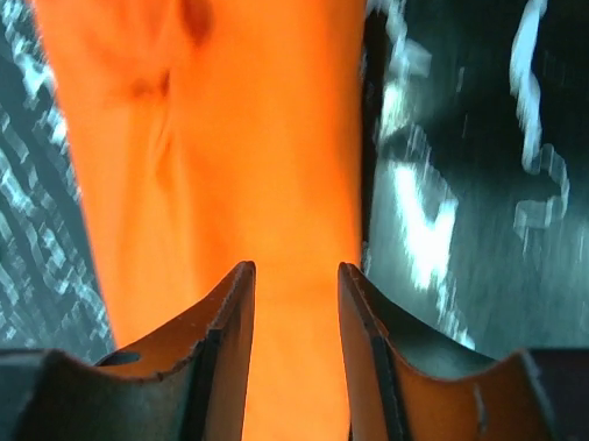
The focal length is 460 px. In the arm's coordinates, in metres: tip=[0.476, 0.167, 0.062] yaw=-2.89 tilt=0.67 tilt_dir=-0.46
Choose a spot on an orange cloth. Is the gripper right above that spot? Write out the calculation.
Orange cloth: at (204, 45)
Going straight down, the gripper lands at: (361, 212)
Error right in the picture ≈ -0.070 m
Error up in the picture ≈ 0.064 m
Picture right, in the arm's axes = (cos(yaw), sin(yaw)) = (cos(-2.89), sin(-2.89)) = (-0.969, -0.249)
Picture up, in the arm's axes = (-sin(yaw), cos(yaw)) = (0.249, -0.969)
Move = error right × picture right + error up × picture up = -0.070 × (-0.969, -0.249) + 0.064 × (0.249, -0.969) = (0.084, -0.045) m
Target = tip + move = (0.476, 0.167) + (0.084, -0.045) = (0.560, 0.122) m
Length of the move = √(0.084² + (-0.045)²) = 0.095 m
Lined up (within 0.02 m)? 0.095 ≥ 0.02, so no
